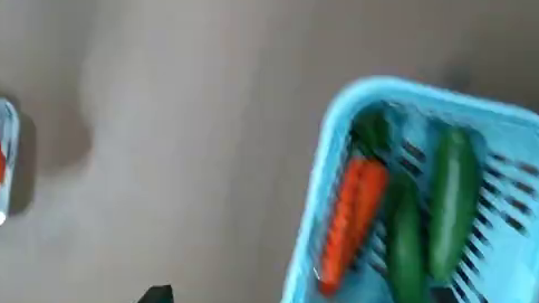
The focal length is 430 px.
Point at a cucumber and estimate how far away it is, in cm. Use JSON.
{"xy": [456, 179], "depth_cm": 45.2}
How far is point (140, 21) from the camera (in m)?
0.48
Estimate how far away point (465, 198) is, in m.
0.45
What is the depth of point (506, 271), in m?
0.39
